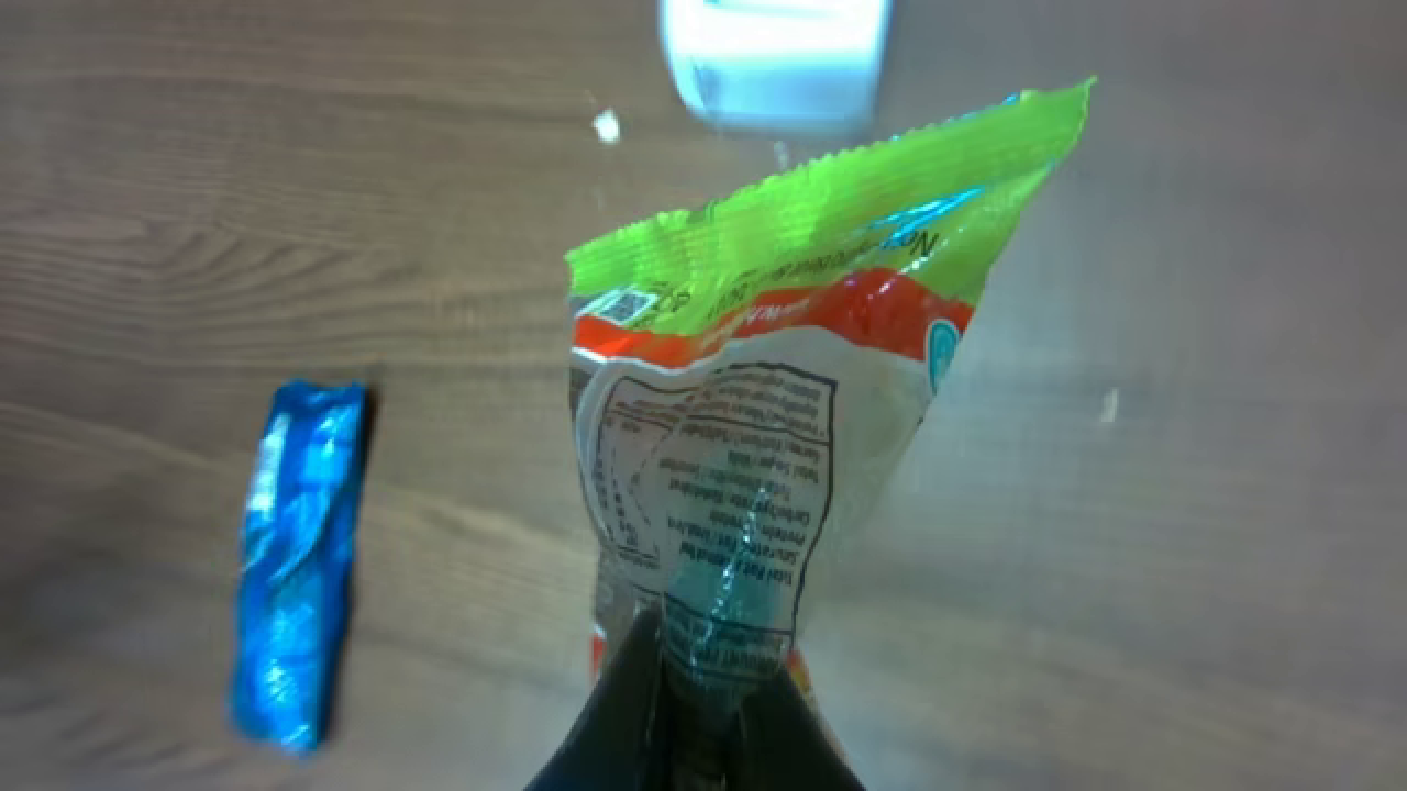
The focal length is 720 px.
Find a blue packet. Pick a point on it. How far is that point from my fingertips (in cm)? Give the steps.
Where the fingertips would meet: pixel (695, 654), depth ≈ 9.5 cm
Blue packet: pixel (304, 486), depth ≈ 35.6 cm
Ahead = object depth − fingertip depth = 35.6 − 9.5 = 26.1 cm
Right of the fingertips ≈ -19.6 cm
Down from the fingertips ≈ 1.3 cm
Total distance = √(ahead² + right² + down²) = √(26.1² + (-19.6)² + 1.3²) = 32.7 cm
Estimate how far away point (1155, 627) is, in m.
0.303
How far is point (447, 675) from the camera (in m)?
0.366
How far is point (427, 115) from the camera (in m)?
0.385
